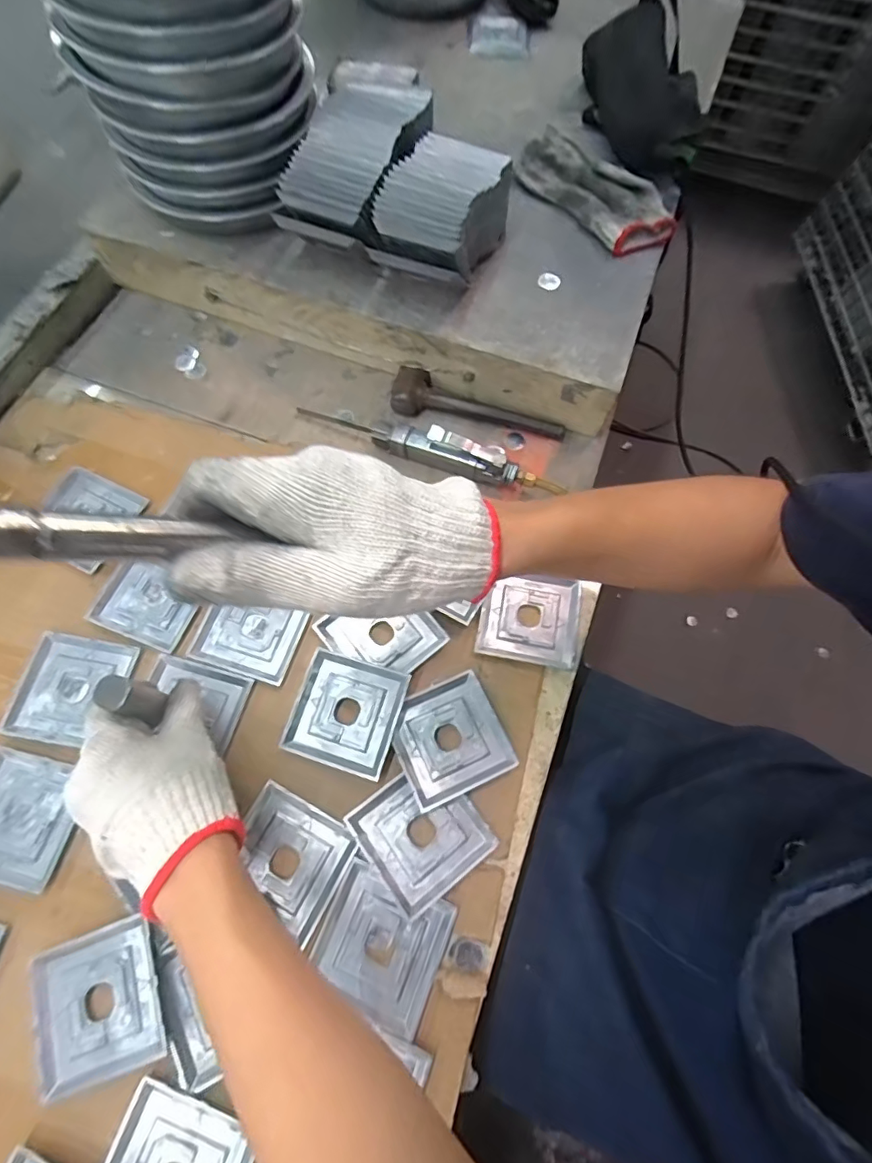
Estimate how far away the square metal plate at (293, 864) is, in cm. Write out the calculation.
Opposite edges: (340, 822), (281, 920)
True size across the line of sight ≈ 9.1 cm
Size in pixels = √((340 - 281)² + (920 - 822)²) = 114 px
Focal length ≈ 530 px
Depth = focal length · true size / size in pixels = 530 · 9.1 / 114 = 42.3 cm
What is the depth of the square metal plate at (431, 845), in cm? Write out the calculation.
Opposite edges: (386, 784), (458, 883)
True size across the line of sight ≈ 9.9 cm
Size in pixels = √((458 - 386)² + (883 - 784)²) = 122 px
Depth = focal length · true size / size in pixels = 530 · 9.9 / 122 = 43.0 cm
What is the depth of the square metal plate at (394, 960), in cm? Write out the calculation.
Opposite edges: (448, 901), (390, 1036)
True size across the line of sight ≈ 11.1 cm
Size in pixels = √((448 - 390)² + (1036 - 901)²) = 147 px
Depth = focal length · true size / size in pixels = 530 · 11.1 / 147 = 40.0 cm
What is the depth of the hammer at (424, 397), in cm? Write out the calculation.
Opposite edges: (389, 401), (566, 429)
True size across the line of sight ≈ 19.7 cm
Size in pixels = √((566 - 389)² + (429 - 401)²) = 179 px
Depth = focal length · true size / size in pixels = 530 · 19.7 / 179 = 58.3 cm
